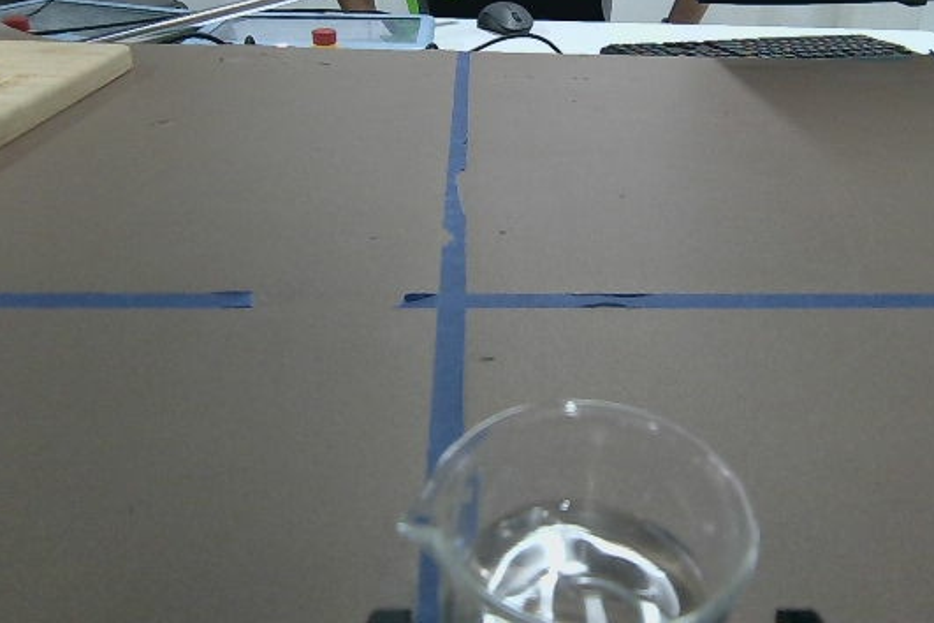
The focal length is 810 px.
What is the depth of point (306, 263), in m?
0.321
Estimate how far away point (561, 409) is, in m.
0.232
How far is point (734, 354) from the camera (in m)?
0.275
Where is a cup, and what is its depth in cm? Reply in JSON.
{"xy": [569, 509], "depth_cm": 19.0}
